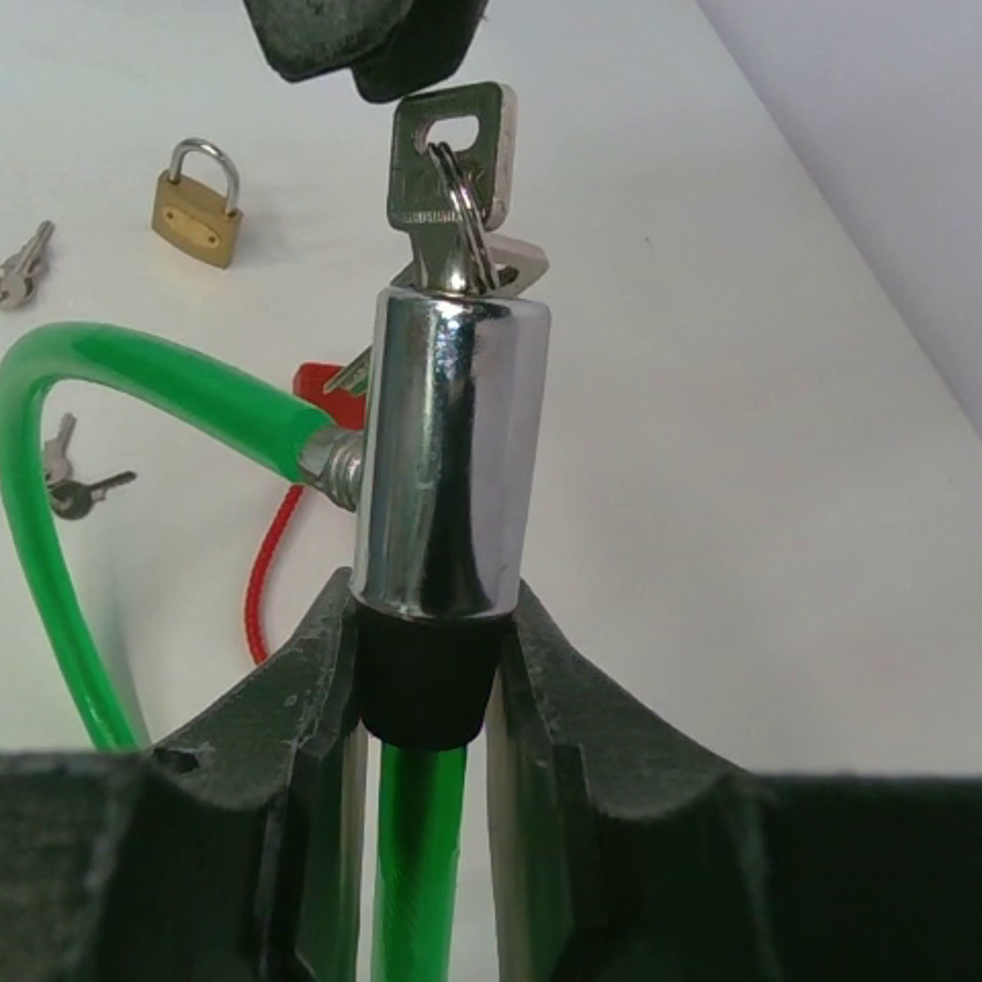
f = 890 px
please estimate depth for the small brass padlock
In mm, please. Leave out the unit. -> 373
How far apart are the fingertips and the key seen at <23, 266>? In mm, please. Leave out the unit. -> 283
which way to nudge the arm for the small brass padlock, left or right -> left
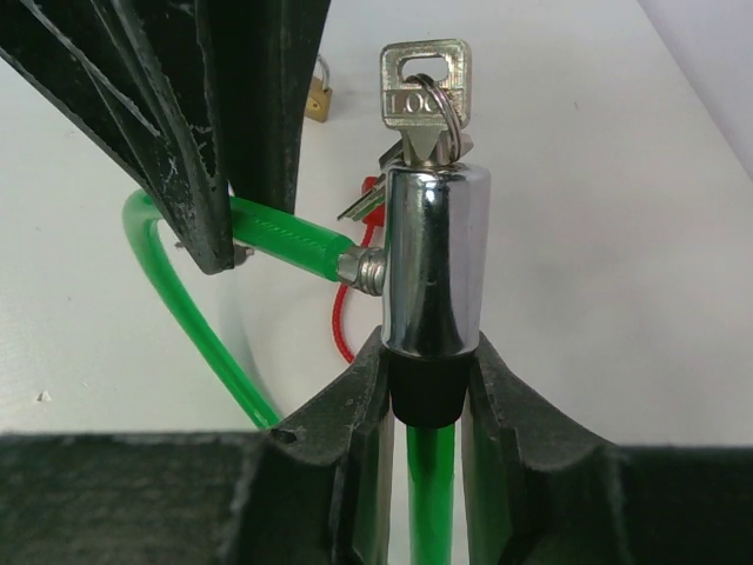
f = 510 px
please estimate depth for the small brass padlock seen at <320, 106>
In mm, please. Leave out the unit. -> 377
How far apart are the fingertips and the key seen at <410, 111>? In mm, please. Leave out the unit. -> 72
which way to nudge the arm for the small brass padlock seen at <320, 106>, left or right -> left
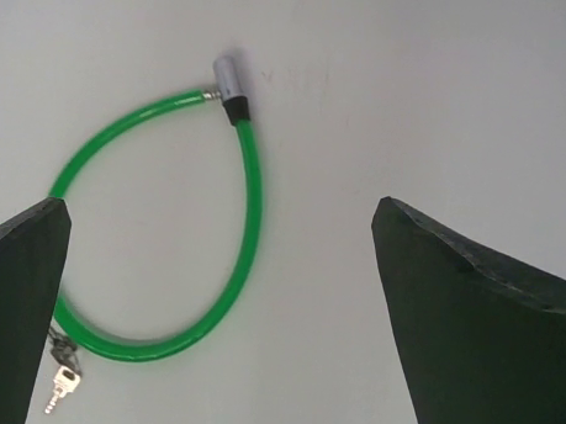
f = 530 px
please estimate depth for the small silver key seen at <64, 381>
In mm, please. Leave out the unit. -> 419
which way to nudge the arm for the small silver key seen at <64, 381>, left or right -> left
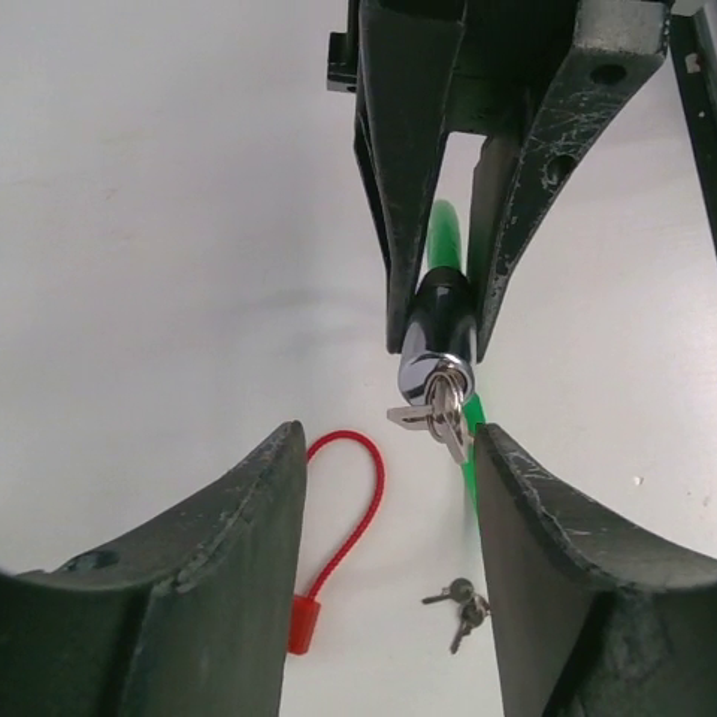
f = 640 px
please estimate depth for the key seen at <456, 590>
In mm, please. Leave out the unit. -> 392
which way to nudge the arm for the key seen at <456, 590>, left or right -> right
